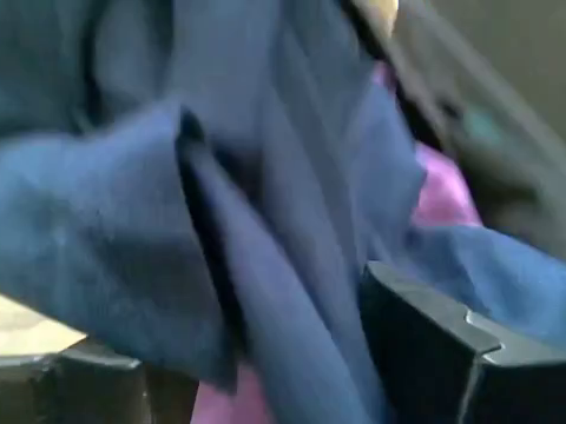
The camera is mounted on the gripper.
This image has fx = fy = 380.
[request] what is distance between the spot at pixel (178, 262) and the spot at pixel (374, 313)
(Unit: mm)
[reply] About 50 mm.
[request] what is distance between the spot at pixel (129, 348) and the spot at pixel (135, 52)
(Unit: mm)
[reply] About 75 mm.
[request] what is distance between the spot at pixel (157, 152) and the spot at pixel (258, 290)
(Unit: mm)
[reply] About 33 mm.
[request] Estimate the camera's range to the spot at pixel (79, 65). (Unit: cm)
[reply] I'd say 10.0 cm.
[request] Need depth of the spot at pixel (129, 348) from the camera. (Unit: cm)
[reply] 5.9 cm or so.
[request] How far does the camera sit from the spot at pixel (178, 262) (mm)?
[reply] I'd say 74 mm.
